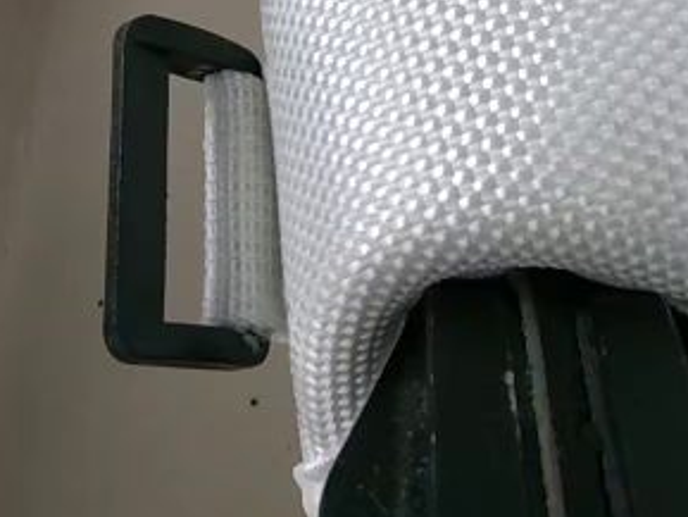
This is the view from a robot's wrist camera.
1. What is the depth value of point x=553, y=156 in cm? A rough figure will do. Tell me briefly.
It's about 7cm away.
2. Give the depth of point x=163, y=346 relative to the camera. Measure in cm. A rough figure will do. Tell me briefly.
10cm.
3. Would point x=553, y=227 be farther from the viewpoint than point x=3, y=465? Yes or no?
No.
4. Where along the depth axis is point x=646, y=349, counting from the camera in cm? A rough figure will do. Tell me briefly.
7cm, roughly.
